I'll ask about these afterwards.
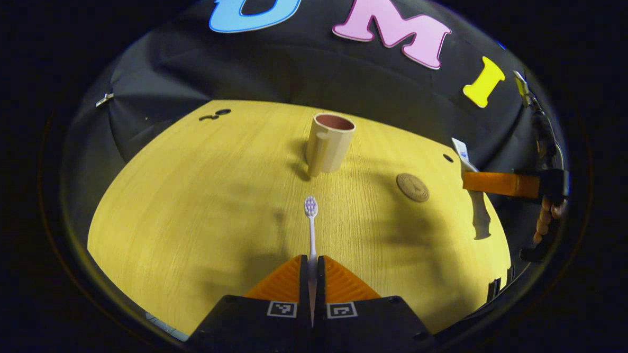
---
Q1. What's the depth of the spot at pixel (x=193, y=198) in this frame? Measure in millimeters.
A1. Somewhere near 216 mm.

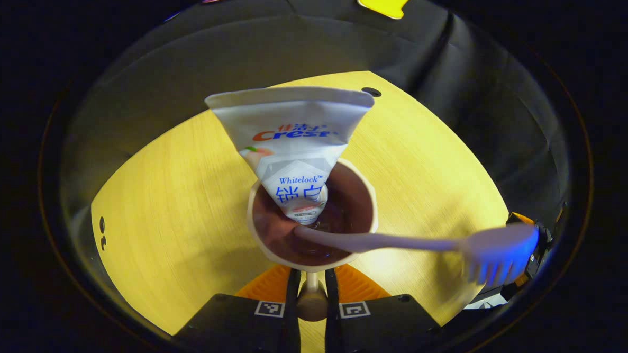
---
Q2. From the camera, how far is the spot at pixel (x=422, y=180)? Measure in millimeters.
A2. Somewhere near 234 mm.

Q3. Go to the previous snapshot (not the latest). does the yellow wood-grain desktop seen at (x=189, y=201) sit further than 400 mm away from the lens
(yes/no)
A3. No.

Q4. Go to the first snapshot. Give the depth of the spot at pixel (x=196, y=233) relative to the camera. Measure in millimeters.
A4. The depth is 176 mm.

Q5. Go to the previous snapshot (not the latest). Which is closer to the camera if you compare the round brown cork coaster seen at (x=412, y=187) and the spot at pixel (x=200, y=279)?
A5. The spot at pixel (x=200, y=279), it seems.

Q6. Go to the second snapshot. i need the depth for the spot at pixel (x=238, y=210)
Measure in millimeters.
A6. I'd estimate 176 mm.

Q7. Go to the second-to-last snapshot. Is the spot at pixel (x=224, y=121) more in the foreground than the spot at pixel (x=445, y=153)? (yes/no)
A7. Yes.

